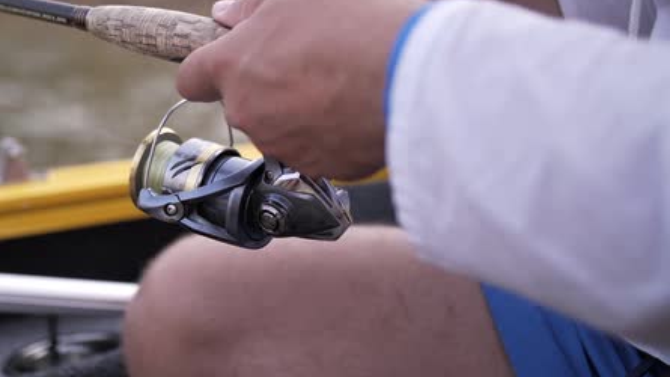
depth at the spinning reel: 55.4 cm.
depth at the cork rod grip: 61.2 cm.
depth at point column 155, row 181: 59.5 cm.
